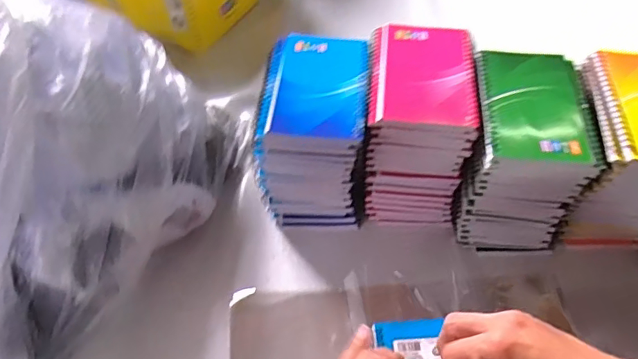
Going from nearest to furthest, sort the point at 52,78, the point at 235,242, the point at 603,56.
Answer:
the point at 52,78
the point at 603,56
the point at 235,242

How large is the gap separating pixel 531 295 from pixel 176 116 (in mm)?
391

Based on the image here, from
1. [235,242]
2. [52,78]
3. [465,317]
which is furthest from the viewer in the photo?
[235,242]

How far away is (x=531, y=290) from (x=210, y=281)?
0.321 meters

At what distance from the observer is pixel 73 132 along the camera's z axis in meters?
0.415

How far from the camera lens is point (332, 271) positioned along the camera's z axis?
0.504 meters

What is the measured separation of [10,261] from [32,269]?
18 mm

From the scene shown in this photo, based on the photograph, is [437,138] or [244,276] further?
[244,276]

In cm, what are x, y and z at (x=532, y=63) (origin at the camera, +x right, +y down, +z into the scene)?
(19.4, -10.5, 45.3)

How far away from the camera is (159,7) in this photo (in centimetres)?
62.9

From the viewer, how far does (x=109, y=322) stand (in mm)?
467

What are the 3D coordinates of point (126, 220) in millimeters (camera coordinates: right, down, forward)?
(-168, 35, 435)

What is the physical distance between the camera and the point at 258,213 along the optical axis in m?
0.545

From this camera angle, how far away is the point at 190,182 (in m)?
0.488

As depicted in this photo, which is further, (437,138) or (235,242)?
(235,242)

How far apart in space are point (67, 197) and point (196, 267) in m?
0.144

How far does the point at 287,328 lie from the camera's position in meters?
0.470

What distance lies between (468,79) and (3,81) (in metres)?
0.366

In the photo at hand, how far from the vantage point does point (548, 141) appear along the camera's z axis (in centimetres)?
39.9

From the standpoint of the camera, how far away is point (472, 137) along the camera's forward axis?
0.422 meters

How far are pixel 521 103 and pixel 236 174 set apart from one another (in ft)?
1.004

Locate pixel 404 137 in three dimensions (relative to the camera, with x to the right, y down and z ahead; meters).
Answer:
(0.075, -0.036, 0.434)

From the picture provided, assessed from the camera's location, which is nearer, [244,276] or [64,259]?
[64,259]
